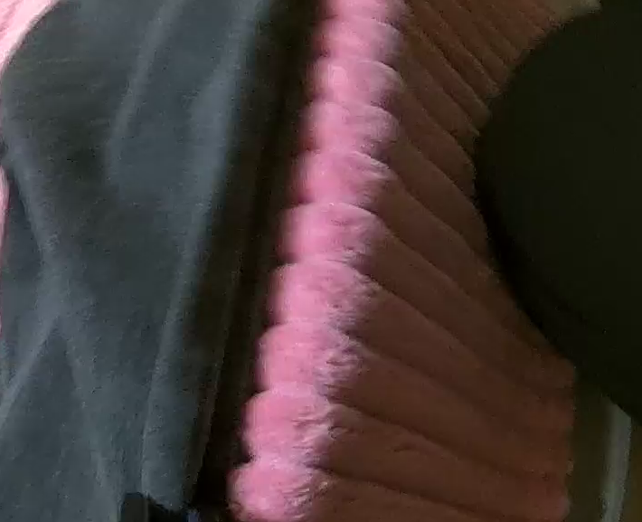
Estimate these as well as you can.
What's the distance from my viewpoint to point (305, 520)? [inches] 5.0 inches.
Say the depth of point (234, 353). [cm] 14.7 centimetres.
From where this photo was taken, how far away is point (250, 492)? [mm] 131 millimetres.
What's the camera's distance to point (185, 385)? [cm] 13.8 centimetres.
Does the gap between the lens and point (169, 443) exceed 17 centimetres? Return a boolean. False
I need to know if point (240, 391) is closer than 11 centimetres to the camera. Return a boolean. False
